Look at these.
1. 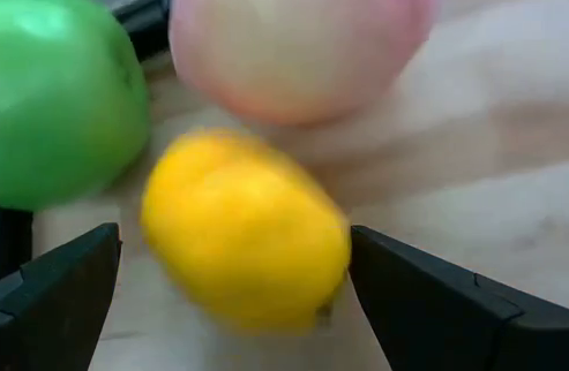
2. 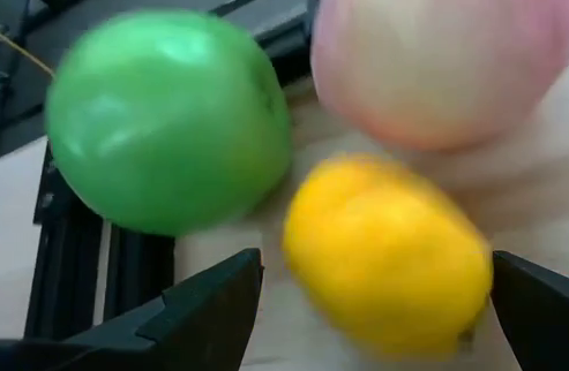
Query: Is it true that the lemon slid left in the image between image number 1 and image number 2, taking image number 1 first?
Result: No
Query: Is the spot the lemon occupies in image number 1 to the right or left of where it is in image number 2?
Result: Left
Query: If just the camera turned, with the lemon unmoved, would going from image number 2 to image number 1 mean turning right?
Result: Yes
